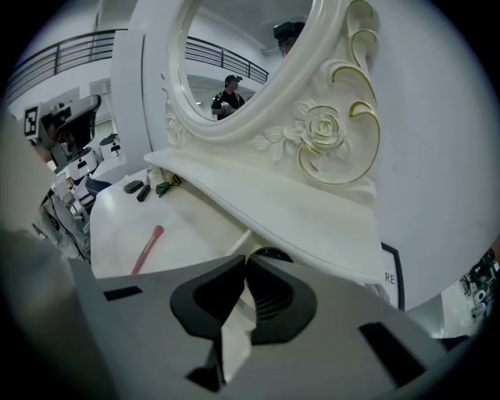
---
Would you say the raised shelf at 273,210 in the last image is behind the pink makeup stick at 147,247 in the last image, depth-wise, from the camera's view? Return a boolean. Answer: false
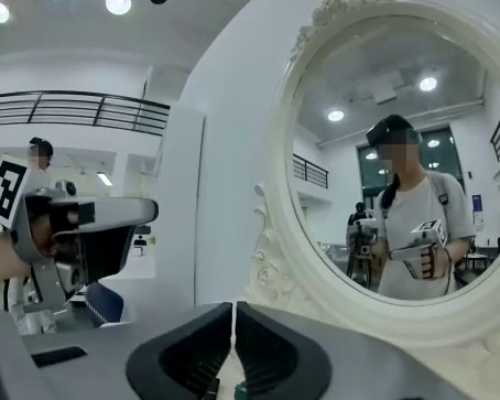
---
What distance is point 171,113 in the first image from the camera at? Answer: 13.6 in
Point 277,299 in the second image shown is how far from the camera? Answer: 13.1 in
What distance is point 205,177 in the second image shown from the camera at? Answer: 38.1 in
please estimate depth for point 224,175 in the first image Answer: 9.0 in
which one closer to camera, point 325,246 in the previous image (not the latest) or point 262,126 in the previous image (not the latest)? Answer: point 325,246 in the previous image (not the latest)
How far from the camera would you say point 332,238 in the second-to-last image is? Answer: 4.4 in
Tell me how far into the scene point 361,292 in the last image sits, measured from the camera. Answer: 8.7 in
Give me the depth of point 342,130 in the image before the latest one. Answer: 4.8 in
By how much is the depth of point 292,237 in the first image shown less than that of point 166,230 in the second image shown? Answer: 30.2 in
